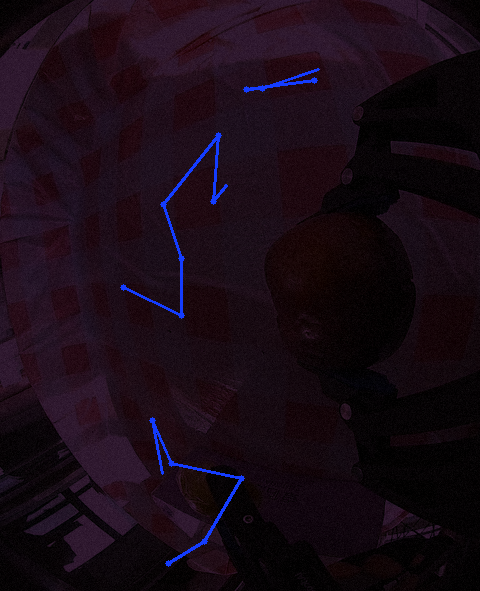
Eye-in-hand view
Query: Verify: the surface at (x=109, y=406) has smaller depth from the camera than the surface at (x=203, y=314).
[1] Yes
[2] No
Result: [2] No
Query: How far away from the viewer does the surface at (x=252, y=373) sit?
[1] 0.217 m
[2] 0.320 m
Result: [1] 0.217 m
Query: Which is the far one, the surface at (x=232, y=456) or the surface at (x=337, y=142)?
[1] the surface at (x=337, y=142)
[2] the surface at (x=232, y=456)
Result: [2] the surface at (x=232, y=456)
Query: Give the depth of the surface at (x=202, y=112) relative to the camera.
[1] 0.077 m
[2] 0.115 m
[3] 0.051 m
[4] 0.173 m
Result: [4] 0.173 m
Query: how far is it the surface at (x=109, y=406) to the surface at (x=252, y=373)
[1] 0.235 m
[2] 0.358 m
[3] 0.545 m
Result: [2] 0.358 m
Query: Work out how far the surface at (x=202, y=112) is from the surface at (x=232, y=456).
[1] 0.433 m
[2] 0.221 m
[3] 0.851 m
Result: [1] 0.433 m
